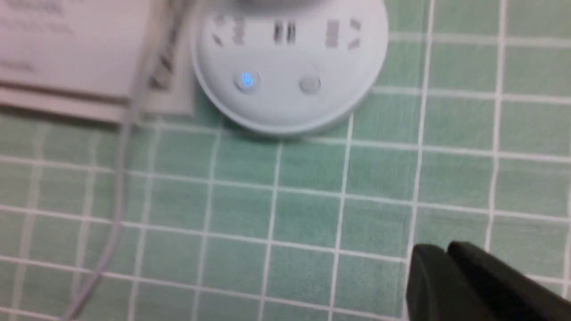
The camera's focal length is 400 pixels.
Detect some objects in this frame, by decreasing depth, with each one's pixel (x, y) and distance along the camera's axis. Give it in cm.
- white box: [80, 58], 28.5 cm
- white cable: [150, 60], 28.2 cm
- white round plastic device: [300, 67], 26.8 cm

